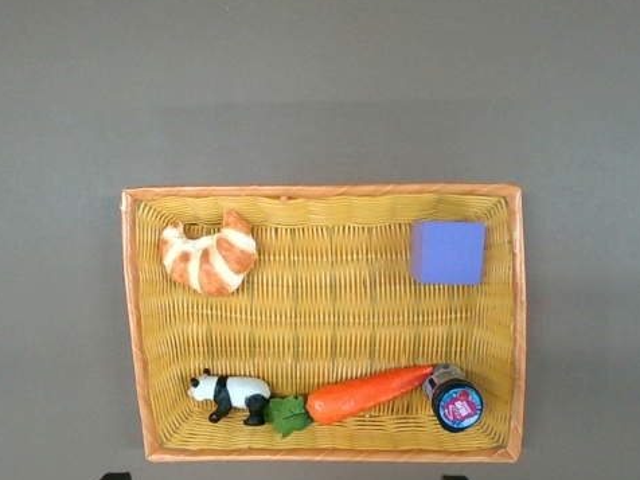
**Question:** Could the gripper sweep through the whole left half of the photo and hit the croissant-like toy @ x=211, y=264?
**Answer:** yes

**Question:** Moving your eyes upward from the bottom of the picture, which do you hit first: the croissant-like toy @ x=211, y=264 or the black-and-white toy @ x=231, y=391?
**Answer:** the black-and-white toy

